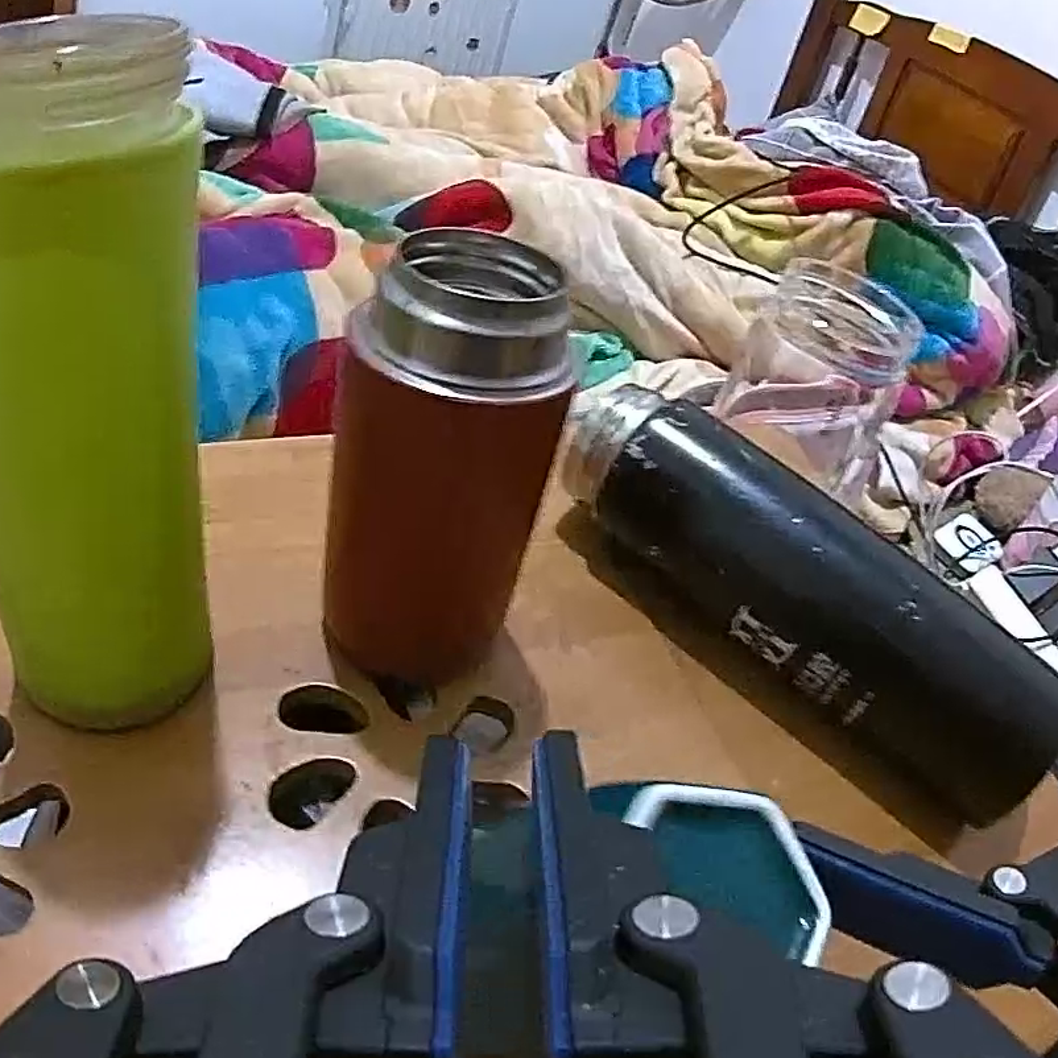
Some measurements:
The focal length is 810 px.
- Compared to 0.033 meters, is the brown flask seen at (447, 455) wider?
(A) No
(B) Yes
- (B) Yes
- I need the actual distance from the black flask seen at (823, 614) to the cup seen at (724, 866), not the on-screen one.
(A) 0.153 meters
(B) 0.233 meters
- (A) 0.153 meters
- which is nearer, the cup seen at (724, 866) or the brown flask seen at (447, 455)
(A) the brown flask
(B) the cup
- (B) the cup
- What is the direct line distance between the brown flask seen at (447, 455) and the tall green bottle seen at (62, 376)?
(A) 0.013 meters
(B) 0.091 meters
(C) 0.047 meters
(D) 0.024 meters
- (B) 0.091 meters
